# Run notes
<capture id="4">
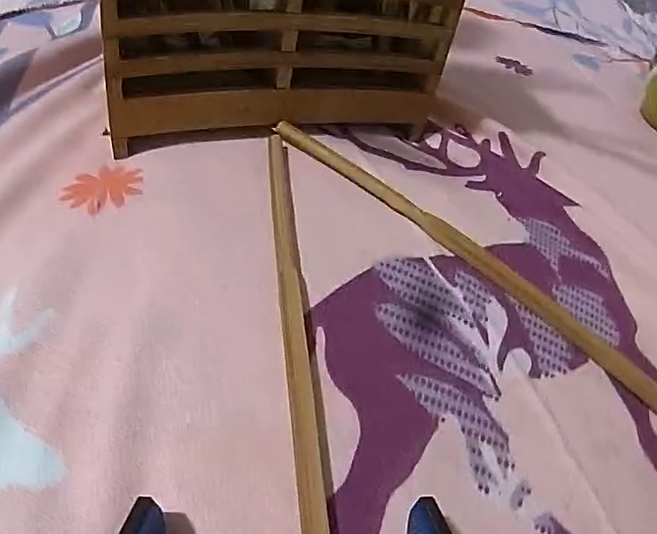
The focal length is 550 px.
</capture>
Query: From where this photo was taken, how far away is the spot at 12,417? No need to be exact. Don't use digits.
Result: one hundred twenty-one millimetres
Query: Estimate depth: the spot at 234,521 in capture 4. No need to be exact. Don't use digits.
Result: one hundred sixteen millimetres
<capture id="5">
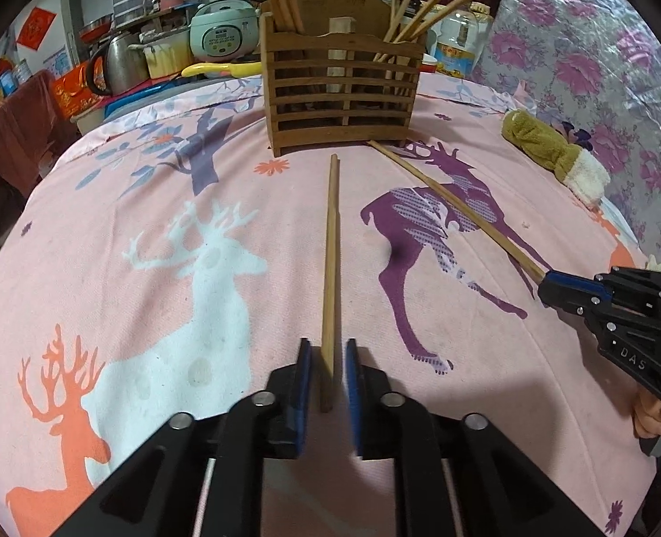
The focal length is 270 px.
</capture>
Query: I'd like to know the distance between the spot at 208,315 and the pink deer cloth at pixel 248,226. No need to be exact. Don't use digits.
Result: sixty-seven millimetres
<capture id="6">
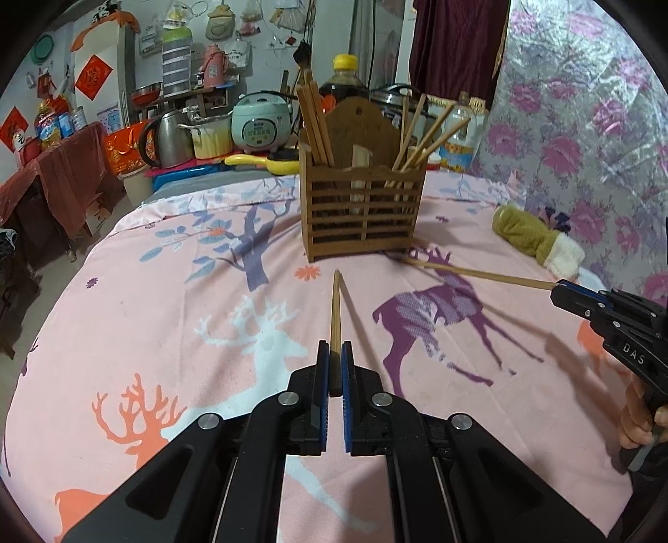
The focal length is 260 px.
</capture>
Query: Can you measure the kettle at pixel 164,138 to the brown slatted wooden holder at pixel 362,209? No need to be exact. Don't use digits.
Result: eight hundred fifty-nine millimetres
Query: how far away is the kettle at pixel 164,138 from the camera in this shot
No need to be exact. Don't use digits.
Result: six hundred fifty-seven millimetres
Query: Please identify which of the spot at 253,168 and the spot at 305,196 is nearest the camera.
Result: the spot at 305,196
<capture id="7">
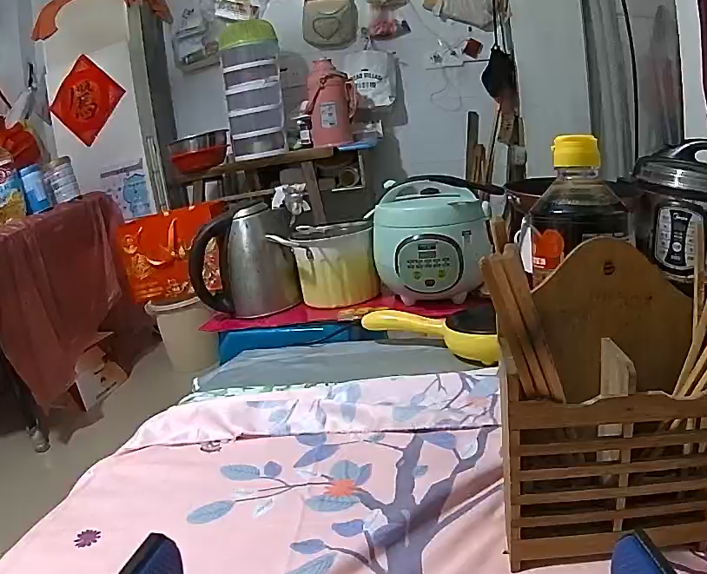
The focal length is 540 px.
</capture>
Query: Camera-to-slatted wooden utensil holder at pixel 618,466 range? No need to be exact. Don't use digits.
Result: two hundred sixty-nine millimetres
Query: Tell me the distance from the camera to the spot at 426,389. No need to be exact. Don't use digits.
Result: five hundred sixty-eight millimetres
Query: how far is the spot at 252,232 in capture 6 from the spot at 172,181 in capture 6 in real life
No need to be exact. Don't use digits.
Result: six hundred fifty-seven millimetres
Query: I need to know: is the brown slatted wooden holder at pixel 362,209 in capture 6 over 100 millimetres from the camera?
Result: yes
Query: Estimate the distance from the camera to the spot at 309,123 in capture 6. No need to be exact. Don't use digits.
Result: two hundred three millimetres
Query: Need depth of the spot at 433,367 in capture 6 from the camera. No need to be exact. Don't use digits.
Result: two hundred four millimetres
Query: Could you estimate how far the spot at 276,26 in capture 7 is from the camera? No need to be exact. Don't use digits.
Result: two thousand two hundred eighty-nine millimetres
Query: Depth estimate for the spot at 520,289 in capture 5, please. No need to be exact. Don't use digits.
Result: one hundred fifty-eight millimetres
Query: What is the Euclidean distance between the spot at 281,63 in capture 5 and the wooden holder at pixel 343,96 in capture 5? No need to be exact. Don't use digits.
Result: sixty-four millimetres
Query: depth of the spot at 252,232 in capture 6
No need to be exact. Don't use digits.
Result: three hundred forty-three millimetres
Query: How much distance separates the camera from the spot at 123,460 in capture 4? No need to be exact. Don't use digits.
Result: one hundred twenty-one millimetres
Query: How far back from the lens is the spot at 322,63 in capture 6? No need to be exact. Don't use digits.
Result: one thousand five hundred twenty-seven millimetres
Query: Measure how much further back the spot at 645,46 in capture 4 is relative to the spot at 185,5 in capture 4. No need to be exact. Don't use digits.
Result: three hundred forty millimetres
